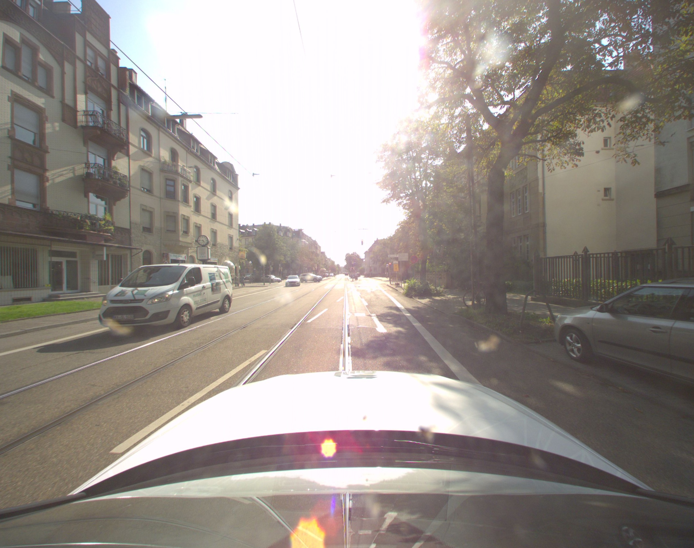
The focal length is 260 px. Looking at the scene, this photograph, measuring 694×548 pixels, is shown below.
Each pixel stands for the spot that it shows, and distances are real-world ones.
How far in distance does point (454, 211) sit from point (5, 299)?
2557cm

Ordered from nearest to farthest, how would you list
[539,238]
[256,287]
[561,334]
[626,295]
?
[626,295] < [561,334] < [539,238] < [256,287]

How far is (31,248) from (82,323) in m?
10.4

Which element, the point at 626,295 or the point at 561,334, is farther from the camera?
the point at 561,334

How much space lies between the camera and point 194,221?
29.8 m

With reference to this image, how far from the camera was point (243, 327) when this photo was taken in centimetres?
760

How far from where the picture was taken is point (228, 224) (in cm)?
3865

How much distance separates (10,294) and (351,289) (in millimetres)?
21178

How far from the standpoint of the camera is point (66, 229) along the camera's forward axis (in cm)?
1592

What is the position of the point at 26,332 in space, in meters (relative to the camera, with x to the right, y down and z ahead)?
(-9.87, 1.80, 7.89)

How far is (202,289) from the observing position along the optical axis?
873cm

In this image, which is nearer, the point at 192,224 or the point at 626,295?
the point at 626,295

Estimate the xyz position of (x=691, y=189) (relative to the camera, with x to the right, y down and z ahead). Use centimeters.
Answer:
(1456, -352, 1114)

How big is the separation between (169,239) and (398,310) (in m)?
23.9

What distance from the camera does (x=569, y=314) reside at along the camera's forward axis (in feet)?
15.7

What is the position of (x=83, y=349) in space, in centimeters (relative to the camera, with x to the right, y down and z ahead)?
(-595, 168, 576)

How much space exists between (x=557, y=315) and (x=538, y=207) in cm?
1881

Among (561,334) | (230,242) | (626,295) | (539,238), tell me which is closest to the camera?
(626,295)

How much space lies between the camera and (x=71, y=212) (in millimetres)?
16280

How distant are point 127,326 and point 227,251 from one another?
3286 centimetres

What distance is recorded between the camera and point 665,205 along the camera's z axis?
39.4ft

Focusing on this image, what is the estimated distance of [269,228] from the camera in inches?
2332
